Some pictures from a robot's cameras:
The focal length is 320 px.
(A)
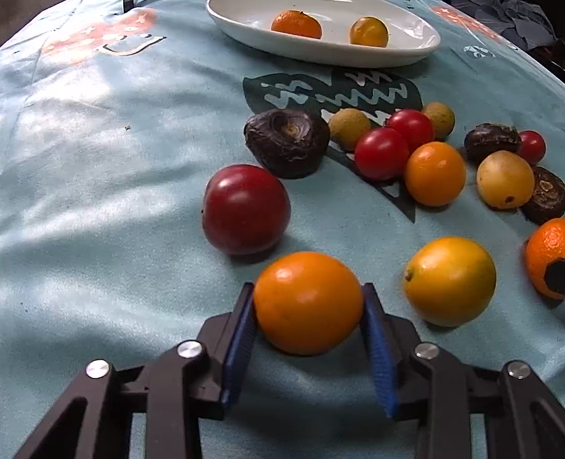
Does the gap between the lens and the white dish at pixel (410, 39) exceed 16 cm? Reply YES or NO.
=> YES.
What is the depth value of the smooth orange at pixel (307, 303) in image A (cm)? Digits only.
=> 9.8
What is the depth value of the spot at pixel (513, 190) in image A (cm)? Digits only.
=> 14.9
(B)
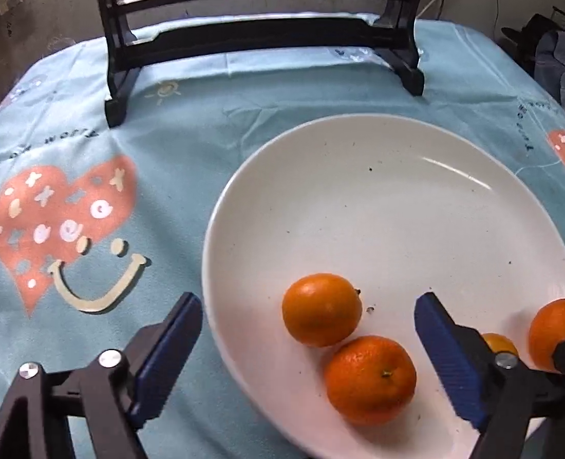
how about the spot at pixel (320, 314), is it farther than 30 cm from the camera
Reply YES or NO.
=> NO.
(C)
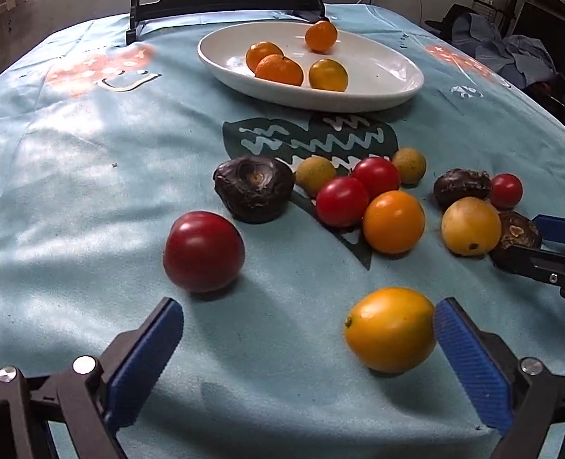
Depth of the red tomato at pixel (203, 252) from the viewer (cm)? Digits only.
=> 13.5
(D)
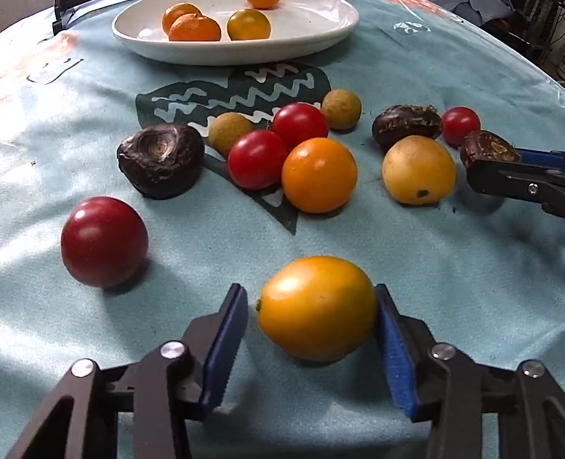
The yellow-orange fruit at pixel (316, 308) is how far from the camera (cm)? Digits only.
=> 9.5
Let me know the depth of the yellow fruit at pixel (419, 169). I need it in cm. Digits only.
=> 14.2
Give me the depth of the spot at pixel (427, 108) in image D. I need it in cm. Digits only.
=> 16.3
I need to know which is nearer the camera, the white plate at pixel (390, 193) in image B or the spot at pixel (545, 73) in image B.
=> white plate at pixel (390, 193) in image B
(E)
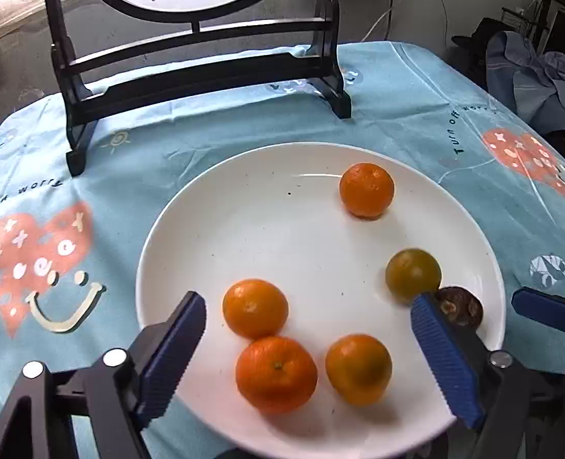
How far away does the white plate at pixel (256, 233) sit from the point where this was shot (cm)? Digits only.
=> 25.2
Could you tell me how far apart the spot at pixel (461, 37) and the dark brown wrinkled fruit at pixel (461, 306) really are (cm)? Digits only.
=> 123.9
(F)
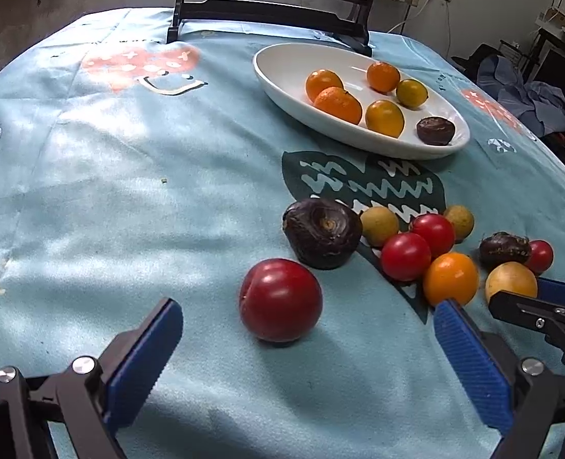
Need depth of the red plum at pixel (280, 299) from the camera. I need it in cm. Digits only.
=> 13.0
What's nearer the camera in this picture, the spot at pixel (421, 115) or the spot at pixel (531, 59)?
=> spot at pixel (421, 115)
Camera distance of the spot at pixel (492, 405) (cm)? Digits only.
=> 6.2
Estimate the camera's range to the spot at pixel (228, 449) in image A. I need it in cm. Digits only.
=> 9.4
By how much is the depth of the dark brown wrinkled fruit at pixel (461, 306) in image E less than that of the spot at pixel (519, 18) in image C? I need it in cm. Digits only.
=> 77.7
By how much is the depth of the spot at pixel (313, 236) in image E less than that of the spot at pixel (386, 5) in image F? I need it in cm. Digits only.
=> 71.3
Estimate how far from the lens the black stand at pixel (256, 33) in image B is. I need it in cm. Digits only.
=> 30.5
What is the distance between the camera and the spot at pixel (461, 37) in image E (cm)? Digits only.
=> 92.7
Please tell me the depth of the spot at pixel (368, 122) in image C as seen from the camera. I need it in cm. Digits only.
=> 26.7
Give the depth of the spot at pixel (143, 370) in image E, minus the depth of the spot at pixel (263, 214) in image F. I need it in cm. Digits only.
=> -13.1
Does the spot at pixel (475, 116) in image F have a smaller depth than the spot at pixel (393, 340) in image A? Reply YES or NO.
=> NO.
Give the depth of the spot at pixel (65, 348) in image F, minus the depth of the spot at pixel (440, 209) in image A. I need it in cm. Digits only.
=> -4.6
